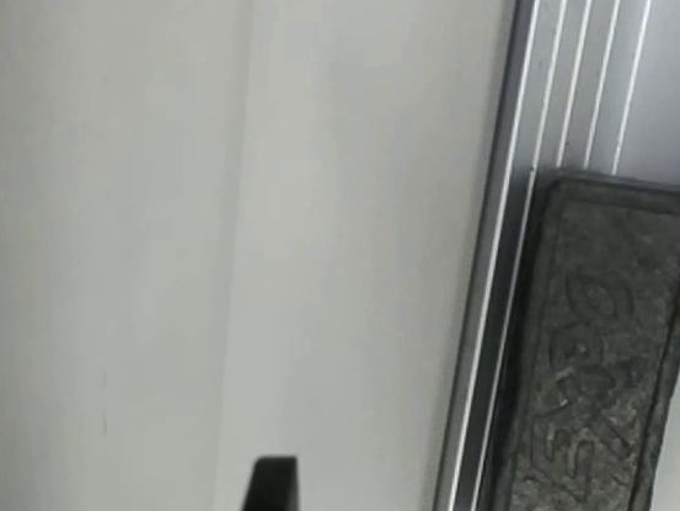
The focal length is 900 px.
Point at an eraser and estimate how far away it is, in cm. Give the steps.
Position in the image: (603, 374)
Edges: (504, 358), (672, 394)
Size in pixels = √((672 − 504)² + (394 − 358)²) = 172 px
Actual size ≈ 5.3 cm
Depth = focal length × actual size ÷ size in pixels = 900 × 5.3 ÷ 172 = 27.7 cm
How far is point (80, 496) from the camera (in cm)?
84.3
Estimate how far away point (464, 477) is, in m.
0.305
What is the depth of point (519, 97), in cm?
28.4
